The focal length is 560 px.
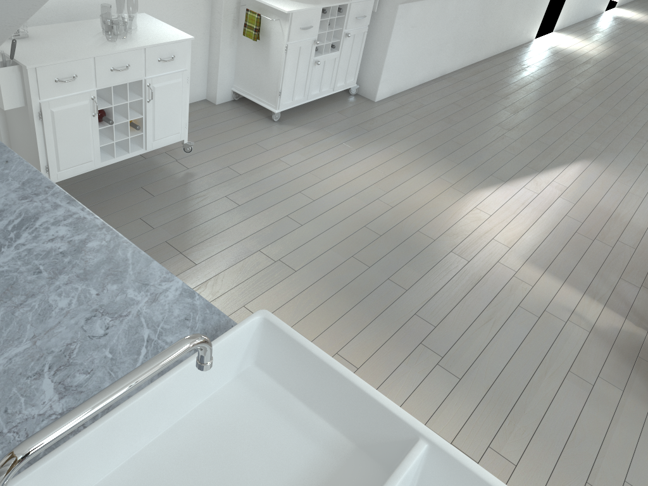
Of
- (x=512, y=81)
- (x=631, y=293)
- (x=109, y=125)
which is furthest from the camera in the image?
(x=512, y=81)

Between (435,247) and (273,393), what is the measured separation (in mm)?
2352

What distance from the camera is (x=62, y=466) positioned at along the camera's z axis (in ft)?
3.48

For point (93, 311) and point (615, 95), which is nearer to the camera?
point (93, 311)

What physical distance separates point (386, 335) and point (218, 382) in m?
1.61

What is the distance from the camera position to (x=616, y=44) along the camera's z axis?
9.10 m

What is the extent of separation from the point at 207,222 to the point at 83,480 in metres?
2.33

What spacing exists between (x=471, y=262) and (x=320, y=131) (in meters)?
1.78

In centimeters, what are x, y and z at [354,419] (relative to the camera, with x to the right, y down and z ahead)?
(7, 45, 132)

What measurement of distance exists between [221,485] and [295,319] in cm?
166

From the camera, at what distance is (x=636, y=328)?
10.7ft

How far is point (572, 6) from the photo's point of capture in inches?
362

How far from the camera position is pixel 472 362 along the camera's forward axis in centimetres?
283

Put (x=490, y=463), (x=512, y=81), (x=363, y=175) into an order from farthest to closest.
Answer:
(x=512, y=81) > (x=363, y=175) > (x=490, y=463)

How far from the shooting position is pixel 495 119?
554 cm

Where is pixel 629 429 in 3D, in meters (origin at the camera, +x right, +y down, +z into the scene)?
(1.45, 0.96, 2.65)

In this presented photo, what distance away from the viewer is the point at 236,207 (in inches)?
140

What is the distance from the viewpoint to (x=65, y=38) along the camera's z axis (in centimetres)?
294

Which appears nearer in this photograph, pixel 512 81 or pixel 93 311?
pixel 93 311

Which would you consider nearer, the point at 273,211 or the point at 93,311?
the point at 93,311

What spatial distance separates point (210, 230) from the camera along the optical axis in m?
3.32

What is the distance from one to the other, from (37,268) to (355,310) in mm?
1790

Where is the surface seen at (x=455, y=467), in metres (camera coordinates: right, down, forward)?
(0.28, 0.51, 1.19)
